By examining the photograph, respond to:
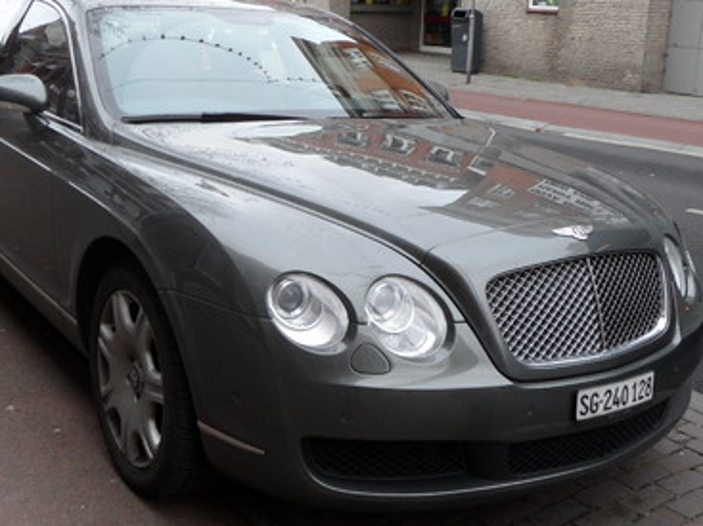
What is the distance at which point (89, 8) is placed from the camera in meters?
4.02

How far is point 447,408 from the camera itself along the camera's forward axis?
251 cm

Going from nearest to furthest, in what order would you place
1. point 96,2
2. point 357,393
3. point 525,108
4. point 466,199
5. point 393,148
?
point 357,393
point 466,199
point 393,148
point 96,2
point 525,108

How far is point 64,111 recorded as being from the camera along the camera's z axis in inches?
148

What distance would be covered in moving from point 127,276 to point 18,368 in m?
1.45

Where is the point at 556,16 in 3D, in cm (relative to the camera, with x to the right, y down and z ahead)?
(429, -518, 1919)

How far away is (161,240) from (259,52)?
4.89 ft

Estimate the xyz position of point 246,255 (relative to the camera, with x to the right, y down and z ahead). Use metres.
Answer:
(-0.30, -0.02, 2.61)

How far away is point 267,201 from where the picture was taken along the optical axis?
282cm

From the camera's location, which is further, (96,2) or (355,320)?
(96,2)

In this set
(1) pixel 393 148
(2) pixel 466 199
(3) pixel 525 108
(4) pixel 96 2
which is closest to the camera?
(2) pixel 466 199

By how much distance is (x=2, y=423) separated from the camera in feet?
12.3

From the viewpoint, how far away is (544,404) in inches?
102

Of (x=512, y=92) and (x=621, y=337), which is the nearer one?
(x=621, y=337)

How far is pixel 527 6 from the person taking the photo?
19.9 m

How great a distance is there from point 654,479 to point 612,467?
63 centimetres

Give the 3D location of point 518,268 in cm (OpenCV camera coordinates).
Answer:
(47, 2, 263)

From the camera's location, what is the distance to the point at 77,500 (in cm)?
321

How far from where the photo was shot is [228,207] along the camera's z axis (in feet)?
9.18

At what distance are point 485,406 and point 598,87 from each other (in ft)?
55.3

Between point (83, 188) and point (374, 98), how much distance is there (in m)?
1.40

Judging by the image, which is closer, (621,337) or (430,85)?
(621,337)

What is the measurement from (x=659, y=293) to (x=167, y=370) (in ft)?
5.21
